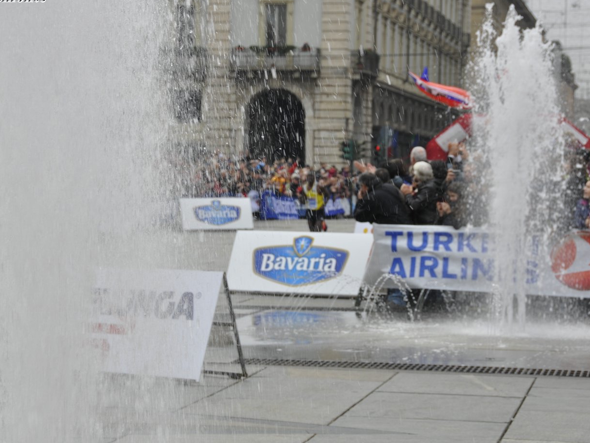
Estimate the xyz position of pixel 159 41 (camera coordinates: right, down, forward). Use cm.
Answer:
(-80, -106, 572)

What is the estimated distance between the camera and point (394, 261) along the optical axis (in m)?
10.7

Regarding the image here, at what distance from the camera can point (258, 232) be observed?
12.2 metres

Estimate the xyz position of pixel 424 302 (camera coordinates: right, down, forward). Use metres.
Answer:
(1.43, 0.89, 10.81)

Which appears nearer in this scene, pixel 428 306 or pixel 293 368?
pixel 293 368

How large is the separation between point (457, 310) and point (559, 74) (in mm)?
26925

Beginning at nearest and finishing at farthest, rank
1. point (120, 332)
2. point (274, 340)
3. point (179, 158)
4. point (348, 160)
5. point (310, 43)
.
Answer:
point (120, 332), point (274, 340), point (179, 158), point (348, 160), point (310, 43)

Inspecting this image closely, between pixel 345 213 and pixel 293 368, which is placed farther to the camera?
pixel 345 213

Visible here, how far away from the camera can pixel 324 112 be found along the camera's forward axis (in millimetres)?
42796

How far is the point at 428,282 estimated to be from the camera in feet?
34.5

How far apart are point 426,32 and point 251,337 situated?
46.9 m

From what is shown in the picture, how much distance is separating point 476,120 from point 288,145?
112 ft

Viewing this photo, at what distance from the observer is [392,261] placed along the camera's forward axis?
10727mm

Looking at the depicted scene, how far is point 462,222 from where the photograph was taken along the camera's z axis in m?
10.7

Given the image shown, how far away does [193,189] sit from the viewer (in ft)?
102

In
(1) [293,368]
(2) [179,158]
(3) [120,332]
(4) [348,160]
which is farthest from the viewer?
(4) [348,160]

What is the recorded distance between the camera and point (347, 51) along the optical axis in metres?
45.5

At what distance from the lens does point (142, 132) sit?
17.8 ft

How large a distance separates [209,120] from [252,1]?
229 inches

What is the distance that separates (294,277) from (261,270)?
0.44 metres

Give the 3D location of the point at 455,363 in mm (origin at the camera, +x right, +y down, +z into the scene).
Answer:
(1234, 1095, 7529)

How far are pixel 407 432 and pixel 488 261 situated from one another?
16.8 ft

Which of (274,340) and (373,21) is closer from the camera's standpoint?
(274,340)
